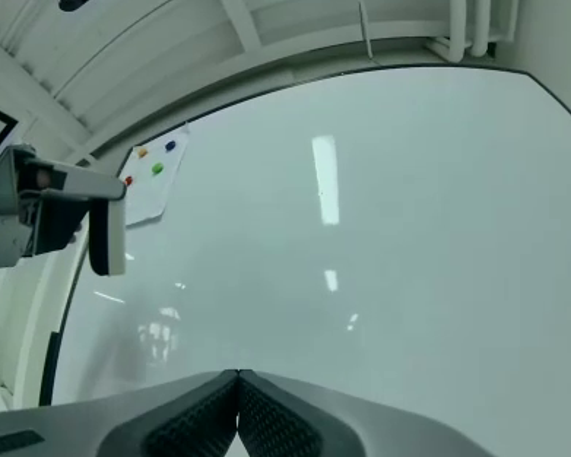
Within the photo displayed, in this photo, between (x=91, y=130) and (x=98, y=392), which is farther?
(x=91, y=130)

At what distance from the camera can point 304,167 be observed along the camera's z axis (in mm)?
337

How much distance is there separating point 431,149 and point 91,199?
43.9cm

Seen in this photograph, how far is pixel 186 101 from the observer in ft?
4.702

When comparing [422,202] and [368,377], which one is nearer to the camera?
[368,377]

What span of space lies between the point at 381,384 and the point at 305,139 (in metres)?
0.358

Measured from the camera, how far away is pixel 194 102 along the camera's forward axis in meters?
1.431

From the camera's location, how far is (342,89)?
1.453ft

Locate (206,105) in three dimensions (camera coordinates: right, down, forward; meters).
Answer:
(-0.501, -0.852, 1.364)

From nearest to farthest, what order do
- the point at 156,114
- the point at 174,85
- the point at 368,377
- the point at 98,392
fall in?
the point at 368,377 < the point at 98,392 < the point at 174,85 < the point at 156,114

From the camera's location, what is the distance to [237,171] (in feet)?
1.213

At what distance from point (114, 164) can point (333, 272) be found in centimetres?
210.3

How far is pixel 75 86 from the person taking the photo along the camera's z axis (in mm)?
1135

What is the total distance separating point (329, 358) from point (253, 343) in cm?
8.0

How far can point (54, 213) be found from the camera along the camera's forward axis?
0.151 metres

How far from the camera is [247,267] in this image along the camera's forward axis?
0.265 meters

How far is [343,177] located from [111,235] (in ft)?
0.973

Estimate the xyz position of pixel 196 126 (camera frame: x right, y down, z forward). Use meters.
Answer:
(-0.215, -0.266, 0.512)

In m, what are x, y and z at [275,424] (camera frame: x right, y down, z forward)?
(-0.001, 0.076, 0.067)

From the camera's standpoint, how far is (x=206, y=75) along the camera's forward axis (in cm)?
124.6

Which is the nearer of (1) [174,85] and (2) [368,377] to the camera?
(2) [368,377]

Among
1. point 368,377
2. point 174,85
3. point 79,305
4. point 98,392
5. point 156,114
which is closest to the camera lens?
point 368,377

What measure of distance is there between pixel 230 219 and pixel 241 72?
57.95 inches
